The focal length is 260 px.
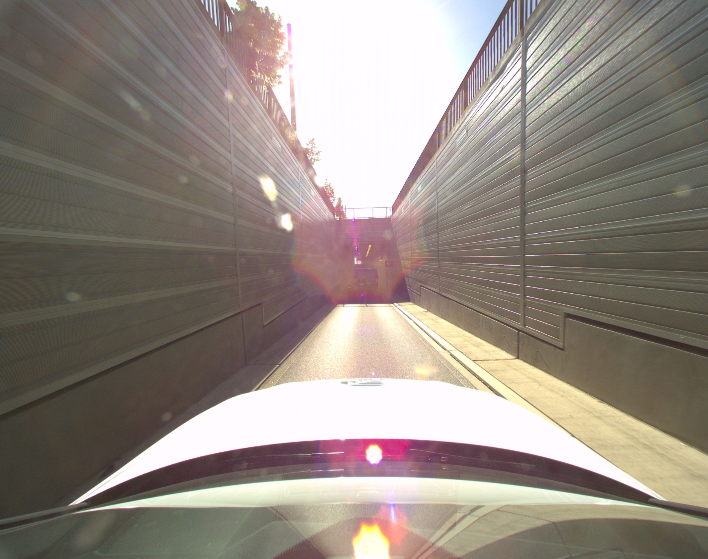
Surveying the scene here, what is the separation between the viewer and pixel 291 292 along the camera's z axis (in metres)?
7.86

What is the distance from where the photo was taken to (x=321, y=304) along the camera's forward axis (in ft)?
44.9

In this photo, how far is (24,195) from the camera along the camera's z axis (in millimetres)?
1678

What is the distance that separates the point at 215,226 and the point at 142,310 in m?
1.70

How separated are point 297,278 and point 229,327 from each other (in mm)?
4641

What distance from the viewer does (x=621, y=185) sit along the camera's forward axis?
277cm

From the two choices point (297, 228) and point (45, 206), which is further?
point (297, 228)

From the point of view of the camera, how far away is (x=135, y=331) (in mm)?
2455

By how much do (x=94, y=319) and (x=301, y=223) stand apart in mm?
7734

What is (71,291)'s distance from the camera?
1944 mm

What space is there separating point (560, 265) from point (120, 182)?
511cm

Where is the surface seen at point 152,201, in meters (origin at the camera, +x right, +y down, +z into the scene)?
(-2.12, -0.77, 2.72)

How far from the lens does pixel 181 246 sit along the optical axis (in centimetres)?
316

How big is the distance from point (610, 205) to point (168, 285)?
4.92 metres

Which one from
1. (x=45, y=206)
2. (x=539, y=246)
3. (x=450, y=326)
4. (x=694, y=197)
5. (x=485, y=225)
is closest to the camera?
(x=45, y=206)

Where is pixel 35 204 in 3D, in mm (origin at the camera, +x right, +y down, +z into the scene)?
(-2117, -472, 1736)

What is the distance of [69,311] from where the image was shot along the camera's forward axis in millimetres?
1916

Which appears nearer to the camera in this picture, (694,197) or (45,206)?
(45,206)

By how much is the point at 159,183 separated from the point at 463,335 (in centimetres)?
652

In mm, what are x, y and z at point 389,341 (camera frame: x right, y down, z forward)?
(717, 1474, 6239)

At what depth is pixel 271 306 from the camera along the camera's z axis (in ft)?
20.2

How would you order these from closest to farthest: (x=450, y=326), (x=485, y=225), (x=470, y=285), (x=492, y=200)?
(x=492, y=200) → (x=485, y=225) → (x=470, y=285) → (x=450, y=326)

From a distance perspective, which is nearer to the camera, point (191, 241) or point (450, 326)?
point (191, 241)
